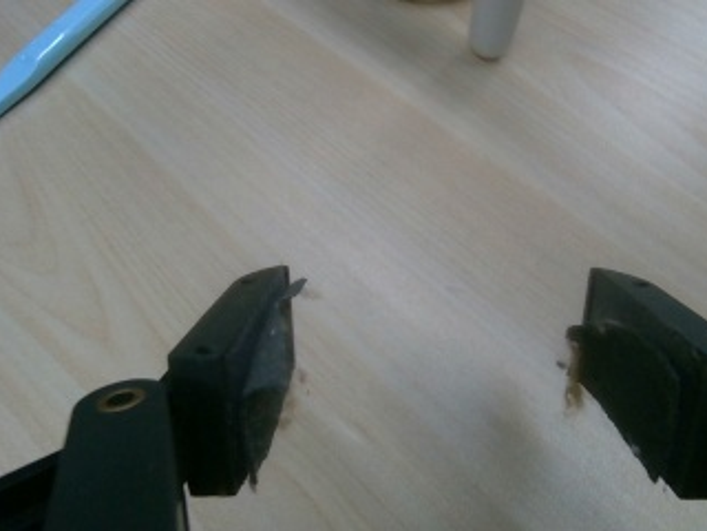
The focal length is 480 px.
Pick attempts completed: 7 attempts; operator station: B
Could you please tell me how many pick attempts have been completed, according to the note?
7 attempts
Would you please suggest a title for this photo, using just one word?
Gripper
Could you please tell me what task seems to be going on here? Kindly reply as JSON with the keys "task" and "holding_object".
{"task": "unclear; an open gripper is over a wooden surface, perhaps before picking something up", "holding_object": false}
What's the distance from my viewpoint to the spot located at (x=496, y=29)?
17.2 centimeters
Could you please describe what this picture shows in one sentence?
Two worn black gripper fingers are spread apart over a light wood-grain surface, with part of a shiny blue object at the top left and the end of a pale, rounded object near the top.
